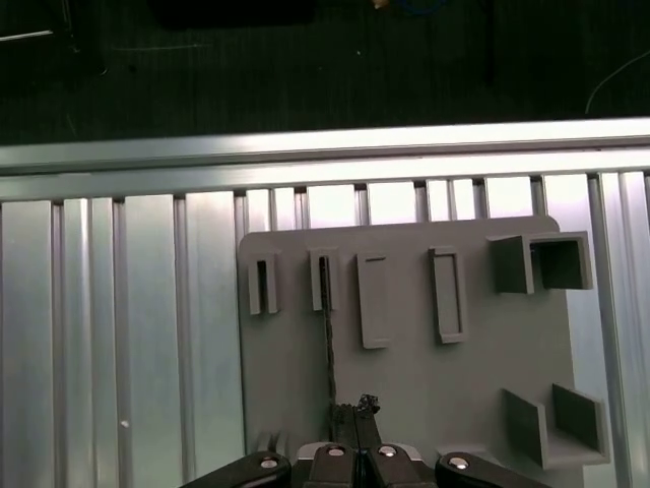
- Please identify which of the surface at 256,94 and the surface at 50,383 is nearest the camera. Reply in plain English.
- The surface at 50,383 is nearer the lens.
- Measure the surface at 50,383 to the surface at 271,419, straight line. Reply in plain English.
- About 5.6 inches, straight-line.
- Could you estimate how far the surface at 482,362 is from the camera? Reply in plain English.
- It's roughly 10.0 inches from the lens.
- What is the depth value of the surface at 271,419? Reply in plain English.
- 9.8 inches or so.
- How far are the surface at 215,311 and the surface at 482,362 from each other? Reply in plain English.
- ~6.8 inches
